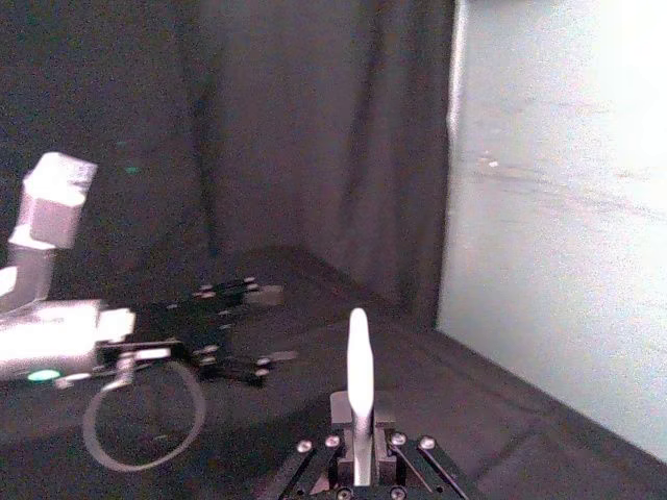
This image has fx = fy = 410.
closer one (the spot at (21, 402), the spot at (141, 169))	the spot at (21, 402)
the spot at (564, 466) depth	13.8 inches
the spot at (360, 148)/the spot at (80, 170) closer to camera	the spot at (80, 170)
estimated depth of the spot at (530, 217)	28.8 inches
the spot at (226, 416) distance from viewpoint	16.1 inches
